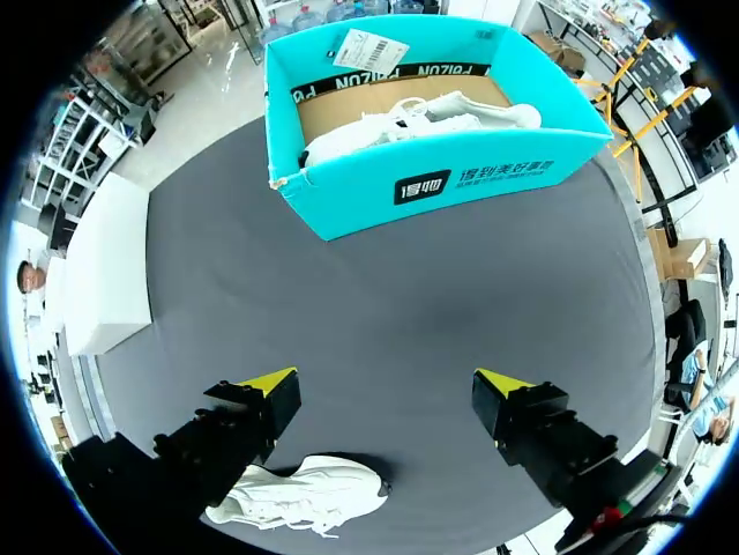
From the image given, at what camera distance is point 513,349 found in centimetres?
29.1

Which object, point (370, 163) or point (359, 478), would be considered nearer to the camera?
point (370, 163)

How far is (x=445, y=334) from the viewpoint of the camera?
11.56 inches

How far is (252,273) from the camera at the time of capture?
0.991ft

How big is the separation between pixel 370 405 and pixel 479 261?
23.4 cm

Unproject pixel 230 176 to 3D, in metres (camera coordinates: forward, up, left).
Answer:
(0.320, 0.184, 0.266)

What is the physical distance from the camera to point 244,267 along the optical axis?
11.93 inches

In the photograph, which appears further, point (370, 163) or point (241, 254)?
point (241, 254)

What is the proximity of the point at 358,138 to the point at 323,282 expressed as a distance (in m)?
0.18

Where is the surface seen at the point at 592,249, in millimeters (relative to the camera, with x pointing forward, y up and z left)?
(306, 62, -358)

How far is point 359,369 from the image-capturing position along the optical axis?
28.9 cm

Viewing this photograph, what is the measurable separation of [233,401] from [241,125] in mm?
495

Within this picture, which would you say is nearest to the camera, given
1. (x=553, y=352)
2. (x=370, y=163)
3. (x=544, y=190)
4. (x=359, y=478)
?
(x=370, y=163)

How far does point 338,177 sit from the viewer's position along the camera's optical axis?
0.17 meters

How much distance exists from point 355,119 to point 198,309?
39.1 cm

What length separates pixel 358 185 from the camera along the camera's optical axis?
195mm

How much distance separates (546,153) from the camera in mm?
199

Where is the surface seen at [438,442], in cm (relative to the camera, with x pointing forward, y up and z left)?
(27.7, -21.5, -7.0)

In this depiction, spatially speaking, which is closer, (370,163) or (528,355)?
(370,163)

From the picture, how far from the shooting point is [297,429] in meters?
0.28

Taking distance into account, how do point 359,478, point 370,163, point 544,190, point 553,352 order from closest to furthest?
point 370,163
point 359,478
point 553,352
point 544,190

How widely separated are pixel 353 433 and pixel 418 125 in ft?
1.23

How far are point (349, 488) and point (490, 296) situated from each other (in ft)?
1.00
